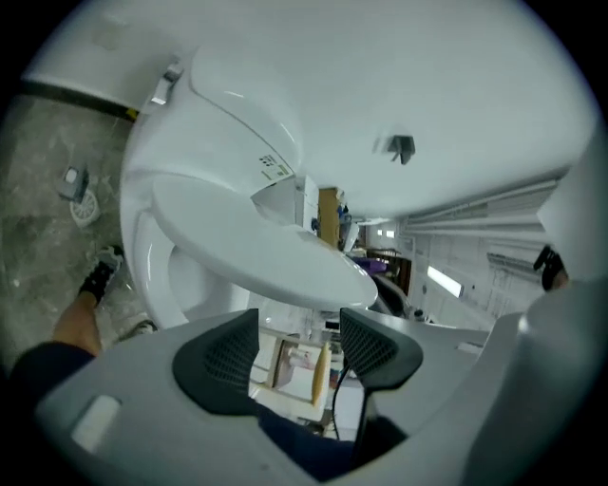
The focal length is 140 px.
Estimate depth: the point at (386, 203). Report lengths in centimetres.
It's roughly 225.1 cm from the lens.
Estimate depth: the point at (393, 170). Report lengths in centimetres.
It's roughly 97.6 cm from the lens.
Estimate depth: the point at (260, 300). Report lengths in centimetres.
It's roughly 127.7 cm from the lens.
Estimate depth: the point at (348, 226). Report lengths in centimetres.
It's roughly 166.5 cm from the lens.
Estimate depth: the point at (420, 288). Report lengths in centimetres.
It's roughly 318.7 cm from the lens.
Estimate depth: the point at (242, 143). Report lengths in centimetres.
It's roughly 25.8 cm from the lens.
